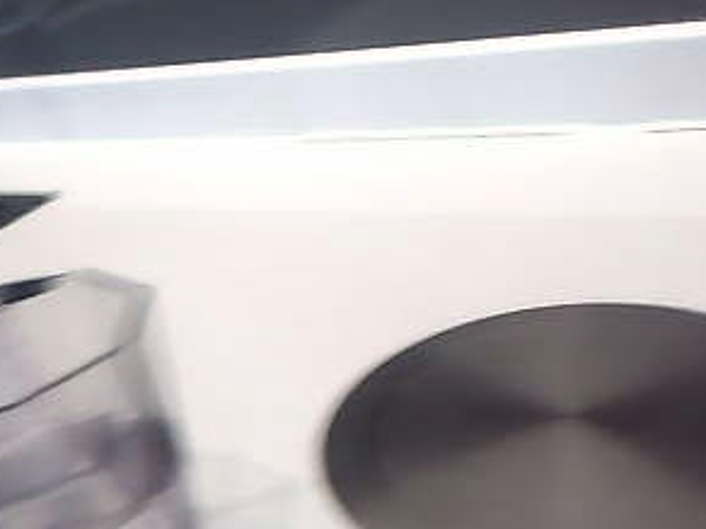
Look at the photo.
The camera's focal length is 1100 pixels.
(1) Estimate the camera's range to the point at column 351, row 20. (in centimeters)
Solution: about 70.9 cm
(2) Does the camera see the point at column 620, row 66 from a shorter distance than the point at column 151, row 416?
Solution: no
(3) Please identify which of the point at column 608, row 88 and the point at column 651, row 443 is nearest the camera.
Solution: the point at column 651, row 443
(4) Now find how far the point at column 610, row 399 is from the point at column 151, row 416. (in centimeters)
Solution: about 18.7 cm
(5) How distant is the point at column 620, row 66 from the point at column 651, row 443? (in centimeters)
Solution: about 31.9 cm
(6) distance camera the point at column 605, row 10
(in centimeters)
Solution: about 63.9 cm
